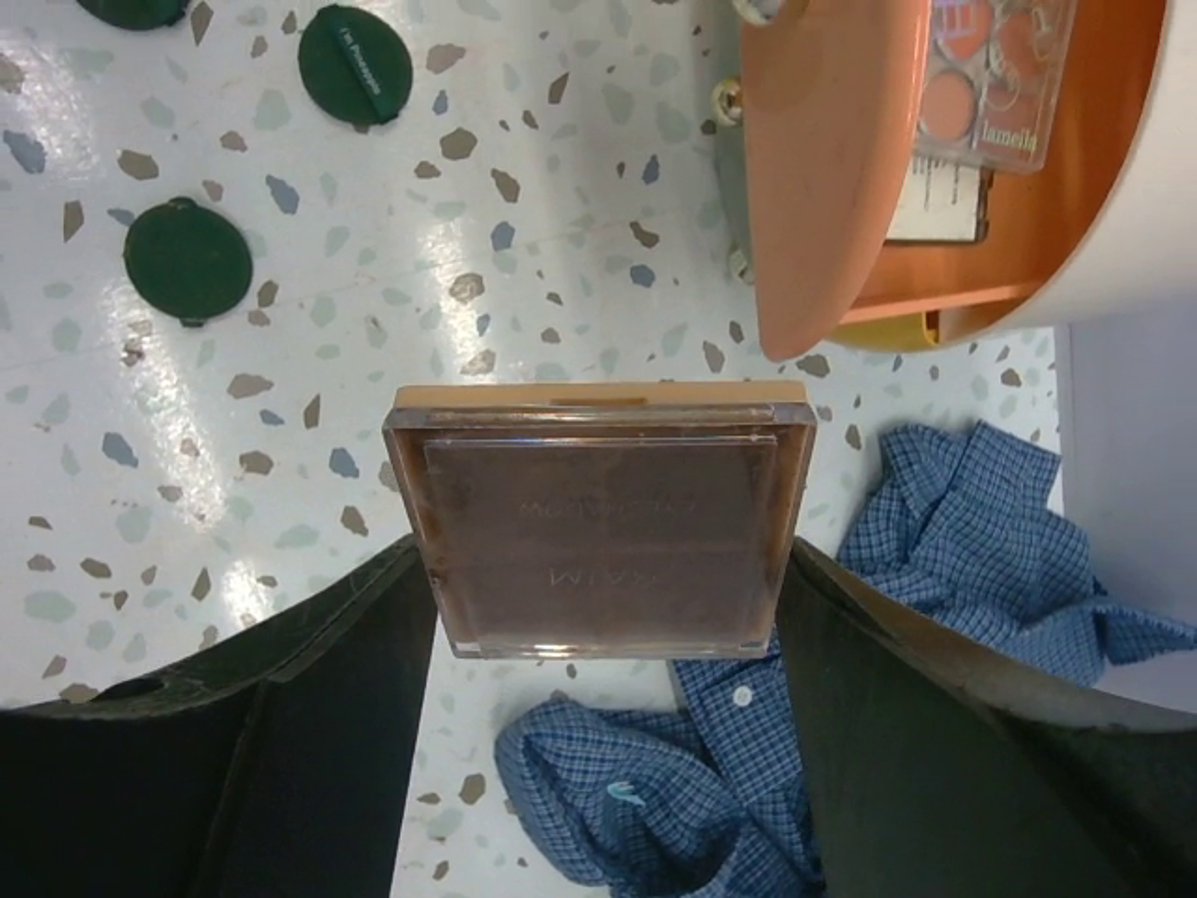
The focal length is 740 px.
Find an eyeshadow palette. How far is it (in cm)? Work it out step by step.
Position in the image: (605, 519)
Edges: (411, 524), (795, 518)
Span in the image = √((795 - 411)² + (524 - 518)²) = 384 px
Actual span ≈ 6.5 cm
Distance = focal length × actual span / span in the image = 740 × 6.5 / 384 = 12.5 cm
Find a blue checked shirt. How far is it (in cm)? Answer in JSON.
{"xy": [649, 805], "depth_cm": 45.5}
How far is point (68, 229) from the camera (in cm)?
32.7
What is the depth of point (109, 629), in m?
0.367
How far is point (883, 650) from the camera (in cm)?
8.6
